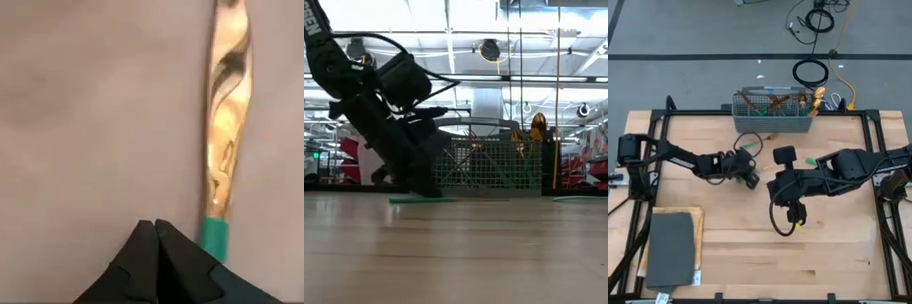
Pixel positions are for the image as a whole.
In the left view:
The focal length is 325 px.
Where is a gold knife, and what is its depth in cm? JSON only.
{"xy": [224, 119], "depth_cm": 13.5}
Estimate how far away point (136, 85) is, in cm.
13.8
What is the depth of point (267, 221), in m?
0.129
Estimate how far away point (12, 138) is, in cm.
12.7
